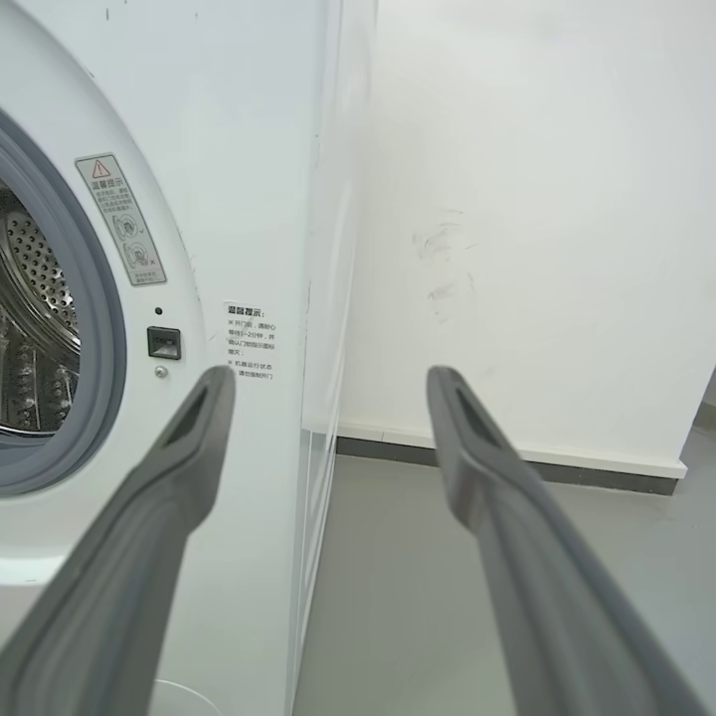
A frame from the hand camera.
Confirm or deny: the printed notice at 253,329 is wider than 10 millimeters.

yes

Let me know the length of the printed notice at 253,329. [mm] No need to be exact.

about 48 millimeters

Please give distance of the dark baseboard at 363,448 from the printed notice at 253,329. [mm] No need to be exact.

about 797 millimeters

